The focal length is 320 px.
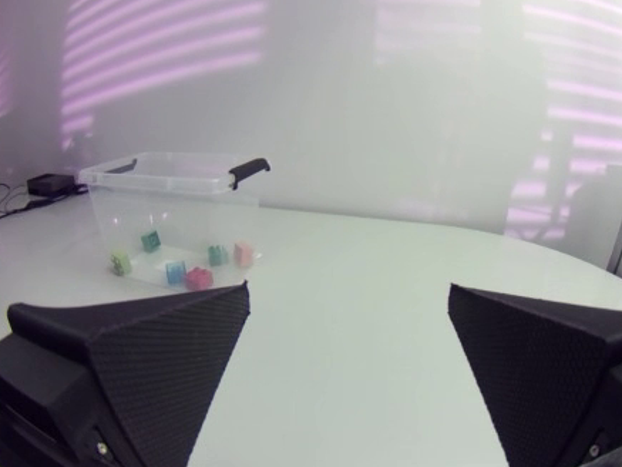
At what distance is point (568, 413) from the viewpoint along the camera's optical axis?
0.127ft

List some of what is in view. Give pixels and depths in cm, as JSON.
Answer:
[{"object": "container", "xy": [167, 184], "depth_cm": 36.1}]

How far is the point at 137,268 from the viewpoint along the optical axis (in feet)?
1.546

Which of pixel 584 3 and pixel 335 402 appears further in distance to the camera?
pixel 584 3

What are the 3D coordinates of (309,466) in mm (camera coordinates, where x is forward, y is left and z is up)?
(220, 8, -195)

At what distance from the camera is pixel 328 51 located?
678mm

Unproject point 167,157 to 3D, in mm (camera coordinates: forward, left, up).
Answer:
(555, 273, 136)

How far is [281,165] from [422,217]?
37.8 cm

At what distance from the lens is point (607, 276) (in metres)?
0.459

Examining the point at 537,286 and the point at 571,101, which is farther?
the point at 571,101

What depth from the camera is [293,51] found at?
2.284 ft

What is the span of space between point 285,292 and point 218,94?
0.581m

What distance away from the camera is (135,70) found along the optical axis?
809 mm

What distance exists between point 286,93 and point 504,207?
0.617 meters

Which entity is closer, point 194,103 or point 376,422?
point 376,422

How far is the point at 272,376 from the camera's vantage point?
0.321 meters

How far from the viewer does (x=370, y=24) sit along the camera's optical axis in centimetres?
63.1

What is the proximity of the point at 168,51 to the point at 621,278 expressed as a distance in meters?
1.284
